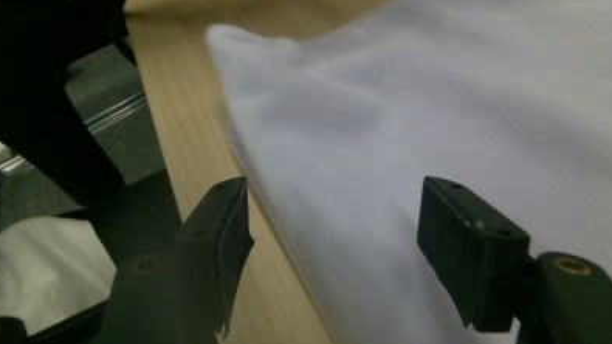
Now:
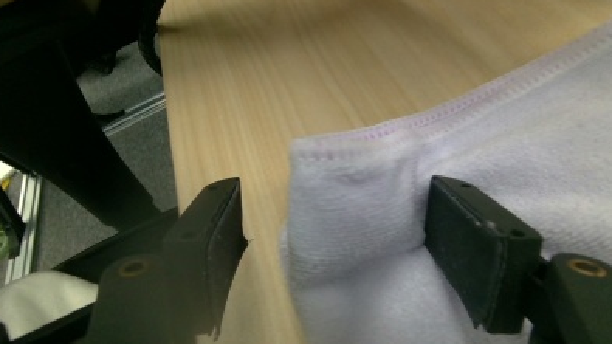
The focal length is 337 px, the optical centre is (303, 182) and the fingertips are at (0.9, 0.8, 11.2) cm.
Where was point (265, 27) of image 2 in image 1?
[214, 10]
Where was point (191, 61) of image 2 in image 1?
[157, 39]
